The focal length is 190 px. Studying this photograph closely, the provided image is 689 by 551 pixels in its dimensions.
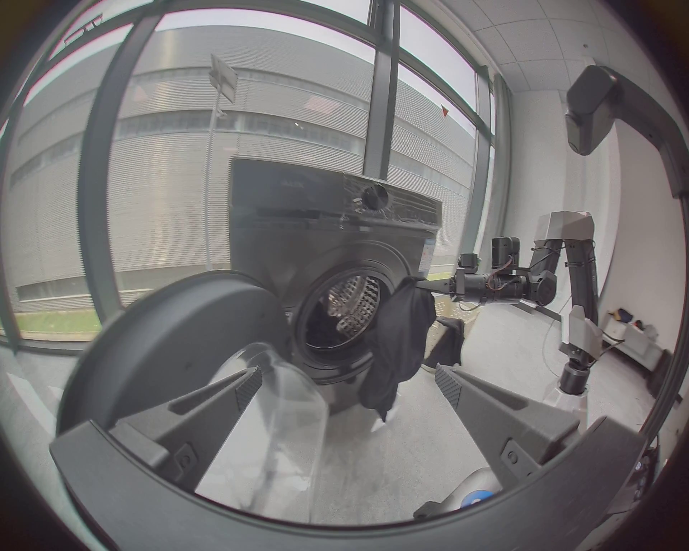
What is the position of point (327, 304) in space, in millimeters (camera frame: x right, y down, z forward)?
(-73, 131, 791)

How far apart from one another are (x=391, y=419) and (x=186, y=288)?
2.769ft

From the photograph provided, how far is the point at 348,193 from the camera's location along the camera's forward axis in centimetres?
36.2

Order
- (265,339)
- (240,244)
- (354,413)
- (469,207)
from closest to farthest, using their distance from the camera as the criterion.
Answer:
(265,339)
(240,244)
(354,413)
(469,207)

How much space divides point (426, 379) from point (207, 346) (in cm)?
103.3

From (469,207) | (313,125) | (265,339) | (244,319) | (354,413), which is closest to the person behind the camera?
(244,319)

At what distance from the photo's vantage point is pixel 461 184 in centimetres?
158.2

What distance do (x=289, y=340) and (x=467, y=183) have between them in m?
2.23

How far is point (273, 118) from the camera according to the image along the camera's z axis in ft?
2.41

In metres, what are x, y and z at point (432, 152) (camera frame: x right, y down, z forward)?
(0.716, -0.988, 1.247)

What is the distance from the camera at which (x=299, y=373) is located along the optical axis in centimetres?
25.1

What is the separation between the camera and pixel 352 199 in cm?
36.9

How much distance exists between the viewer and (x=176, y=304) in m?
0.10

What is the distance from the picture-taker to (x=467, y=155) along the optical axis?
1514 millimetres

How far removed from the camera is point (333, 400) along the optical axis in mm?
593

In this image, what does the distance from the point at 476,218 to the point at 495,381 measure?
166.7 centimetres

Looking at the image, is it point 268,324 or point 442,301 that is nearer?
point 268,324

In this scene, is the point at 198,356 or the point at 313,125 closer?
the point at 198,356

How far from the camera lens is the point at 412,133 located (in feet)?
3.58

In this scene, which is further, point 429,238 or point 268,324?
point 429,238

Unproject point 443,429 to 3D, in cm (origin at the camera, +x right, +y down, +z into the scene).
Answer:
(41.1, 64.4, 57.3)

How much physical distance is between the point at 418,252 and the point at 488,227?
6.315 feet

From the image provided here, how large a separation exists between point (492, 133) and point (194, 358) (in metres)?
2.85
